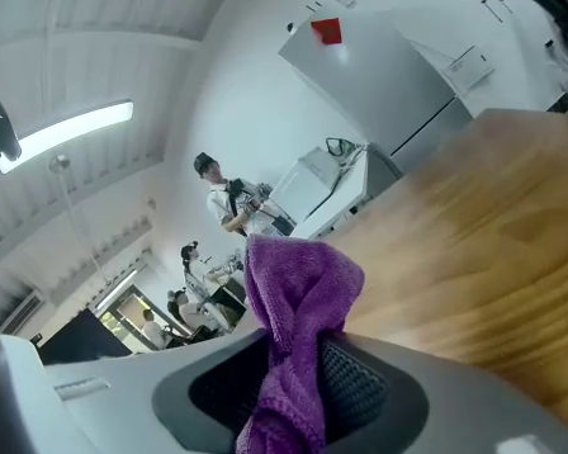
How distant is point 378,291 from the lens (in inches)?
10.01

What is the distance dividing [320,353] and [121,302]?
5.41 m

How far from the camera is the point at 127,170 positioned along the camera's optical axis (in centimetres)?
235.2

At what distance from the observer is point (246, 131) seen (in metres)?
2.03

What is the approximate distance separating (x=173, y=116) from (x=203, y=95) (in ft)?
2.21

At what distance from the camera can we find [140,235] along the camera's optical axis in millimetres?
3683

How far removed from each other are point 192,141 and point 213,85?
31.87 inches

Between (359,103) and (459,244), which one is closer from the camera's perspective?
(459,244)

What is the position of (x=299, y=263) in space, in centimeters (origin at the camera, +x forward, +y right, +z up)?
(10.2, 0.8, -2.0)

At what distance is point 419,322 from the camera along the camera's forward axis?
0.16 m

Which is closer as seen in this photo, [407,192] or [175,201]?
[407,192]

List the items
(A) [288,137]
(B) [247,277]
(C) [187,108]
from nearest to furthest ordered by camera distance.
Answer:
(B) [247,277] → (A) [288,137] → (C) [187,108]

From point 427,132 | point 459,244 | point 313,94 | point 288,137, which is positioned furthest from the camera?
point 288,137

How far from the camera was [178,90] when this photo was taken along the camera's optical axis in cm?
210.7

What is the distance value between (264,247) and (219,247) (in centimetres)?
327.9

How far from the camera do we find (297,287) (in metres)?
0.10

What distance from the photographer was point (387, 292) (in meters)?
0.24

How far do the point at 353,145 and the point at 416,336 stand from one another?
66.66 inches

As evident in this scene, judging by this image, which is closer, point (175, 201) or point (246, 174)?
point (246, 174)

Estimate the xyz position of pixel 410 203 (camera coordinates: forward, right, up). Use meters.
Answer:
(0.347, 0.258, 0.051)

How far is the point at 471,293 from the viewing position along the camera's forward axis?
131mm

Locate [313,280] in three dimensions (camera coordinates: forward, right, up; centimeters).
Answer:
(10.0, 1.6, -2.9)

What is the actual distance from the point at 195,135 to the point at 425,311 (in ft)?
9.38
